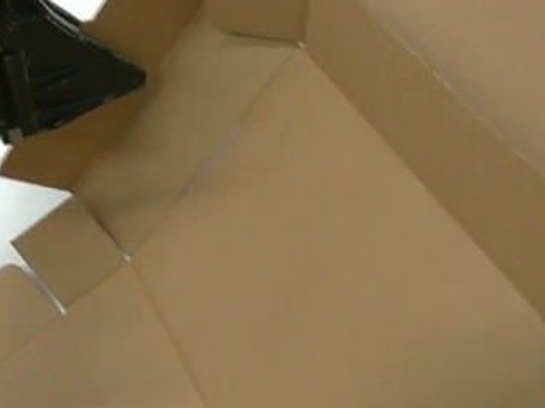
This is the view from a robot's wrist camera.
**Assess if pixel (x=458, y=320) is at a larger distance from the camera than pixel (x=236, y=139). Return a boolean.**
False

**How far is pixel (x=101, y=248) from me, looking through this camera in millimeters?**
Approximately 425 mm.

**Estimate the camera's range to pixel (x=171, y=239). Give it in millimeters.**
Approximately 409 mm.

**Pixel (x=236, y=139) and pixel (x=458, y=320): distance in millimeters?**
Approximately 173 mm.

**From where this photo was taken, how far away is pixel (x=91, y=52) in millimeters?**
Approximately 373 mm.

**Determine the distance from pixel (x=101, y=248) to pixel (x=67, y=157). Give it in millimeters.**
Approximately 62 mm.

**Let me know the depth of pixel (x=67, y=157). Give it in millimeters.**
Approximately 432 mm.

